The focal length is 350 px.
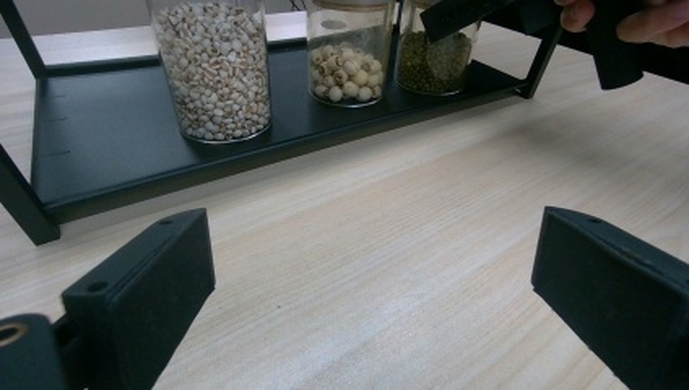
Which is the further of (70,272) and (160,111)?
(160,111)

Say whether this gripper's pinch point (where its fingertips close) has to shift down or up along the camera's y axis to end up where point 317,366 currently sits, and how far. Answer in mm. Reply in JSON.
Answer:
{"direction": "down", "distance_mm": 60}

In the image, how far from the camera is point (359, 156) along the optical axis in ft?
0.84

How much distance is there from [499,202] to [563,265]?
14.7 centimetres

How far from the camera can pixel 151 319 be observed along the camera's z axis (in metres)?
0.07

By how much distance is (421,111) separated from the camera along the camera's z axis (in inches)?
11.34

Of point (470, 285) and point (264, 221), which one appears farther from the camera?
point (264, 221)

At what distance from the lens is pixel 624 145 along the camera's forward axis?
0.955 ft

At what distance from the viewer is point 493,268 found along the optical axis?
0.596 feet

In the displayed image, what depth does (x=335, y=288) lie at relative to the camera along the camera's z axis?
0.17 m

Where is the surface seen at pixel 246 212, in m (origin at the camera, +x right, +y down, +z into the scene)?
(-0.057, 0.010, 0.204)

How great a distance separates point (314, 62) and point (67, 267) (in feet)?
0.71

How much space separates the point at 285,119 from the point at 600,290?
23.7 cm

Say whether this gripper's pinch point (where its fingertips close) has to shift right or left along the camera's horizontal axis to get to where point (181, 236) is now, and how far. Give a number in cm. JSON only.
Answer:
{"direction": "left", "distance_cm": 4.6}

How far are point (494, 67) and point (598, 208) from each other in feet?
0.83

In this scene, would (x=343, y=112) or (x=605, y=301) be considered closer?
(x=605, y=301)

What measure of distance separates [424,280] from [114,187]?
17.3 cm

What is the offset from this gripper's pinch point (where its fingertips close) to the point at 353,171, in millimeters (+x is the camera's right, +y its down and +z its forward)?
(-4, -24, 127)

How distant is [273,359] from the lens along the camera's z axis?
0.459 feet

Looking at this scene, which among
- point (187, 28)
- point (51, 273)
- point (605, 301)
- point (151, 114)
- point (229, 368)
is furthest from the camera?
point (151, 114)

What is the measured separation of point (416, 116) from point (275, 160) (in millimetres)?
122

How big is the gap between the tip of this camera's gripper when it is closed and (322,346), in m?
0.07

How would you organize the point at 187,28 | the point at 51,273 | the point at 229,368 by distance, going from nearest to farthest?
the point at 229,368 → the point at 51,273 → the point at 187,28

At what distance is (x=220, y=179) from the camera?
0.23 metres

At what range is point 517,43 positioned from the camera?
50.6cm

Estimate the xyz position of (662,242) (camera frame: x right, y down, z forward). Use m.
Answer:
(0.185, 0.028, 0.204)

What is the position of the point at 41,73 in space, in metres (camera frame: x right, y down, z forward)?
(-0.261, -0.105, 0.302)
